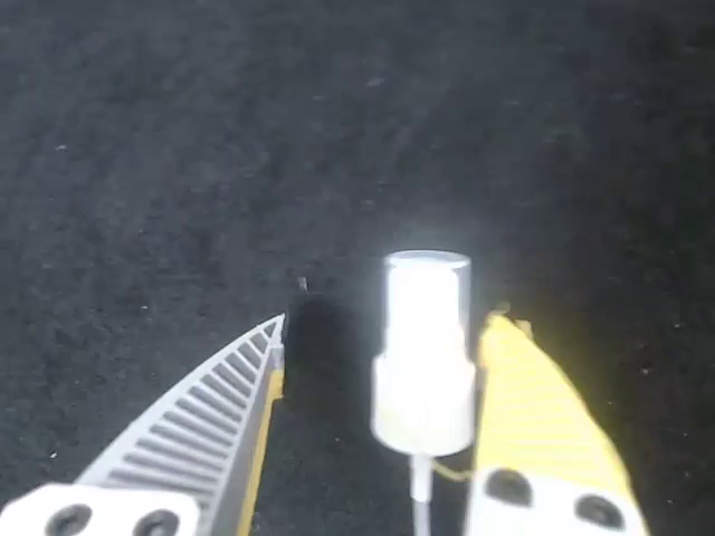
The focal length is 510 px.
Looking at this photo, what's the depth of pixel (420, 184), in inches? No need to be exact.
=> Roughly 5 in.
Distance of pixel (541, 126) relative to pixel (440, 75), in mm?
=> Looks like 26 mm.
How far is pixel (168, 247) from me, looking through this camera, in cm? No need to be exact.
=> Around 14 cm.
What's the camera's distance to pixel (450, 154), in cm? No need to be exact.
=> The camera is 12 cm from pixel (450, 154).
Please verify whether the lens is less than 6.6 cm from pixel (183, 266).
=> No.
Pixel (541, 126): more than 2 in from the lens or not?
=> Yes.
